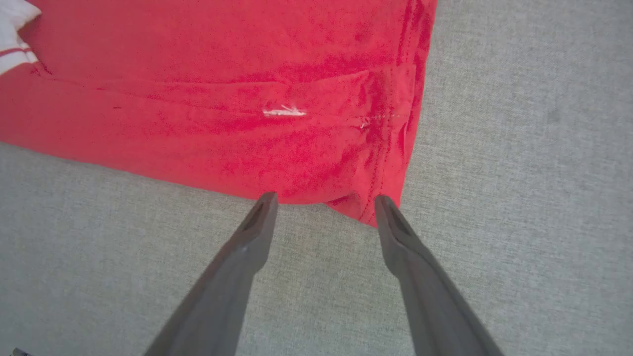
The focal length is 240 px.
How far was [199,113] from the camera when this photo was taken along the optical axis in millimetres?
154

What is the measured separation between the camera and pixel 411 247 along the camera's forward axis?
7.5cm

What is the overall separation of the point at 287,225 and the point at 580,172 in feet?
0.56

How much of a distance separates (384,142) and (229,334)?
0.377 ft

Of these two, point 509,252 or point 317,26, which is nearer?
point 509,252

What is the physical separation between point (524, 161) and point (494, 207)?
31 millimetres

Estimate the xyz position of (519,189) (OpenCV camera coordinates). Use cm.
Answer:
(11.3, 0.7, 13.3)

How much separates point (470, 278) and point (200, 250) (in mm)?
159

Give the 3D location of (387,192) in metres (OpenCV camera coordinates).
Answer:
(0.040, 0.009, 0.136)

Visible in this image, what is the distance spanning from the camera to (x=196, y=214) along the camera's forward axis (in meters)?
0.15

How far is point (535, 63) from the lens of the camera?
0.463 feet

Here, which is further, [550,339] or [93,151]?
[93,151]

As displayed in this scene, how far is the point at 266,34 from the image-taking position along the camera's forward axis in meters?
0.16

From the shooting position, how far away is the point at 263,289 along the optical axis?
0.479 feet

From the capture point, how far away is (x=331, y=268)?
142mm

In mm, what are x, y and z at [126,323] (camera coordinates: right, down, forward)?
(-129, 99, 159)

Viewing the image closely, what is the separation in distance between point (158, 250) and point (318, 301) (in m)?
0.11

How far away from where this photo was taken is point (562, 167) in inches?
5.18

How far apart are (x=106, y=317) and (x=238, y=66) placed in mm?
193

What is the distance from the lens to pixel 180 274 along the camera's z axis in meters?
0.15

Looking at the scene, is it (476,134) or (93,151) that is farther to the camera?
(93,151)
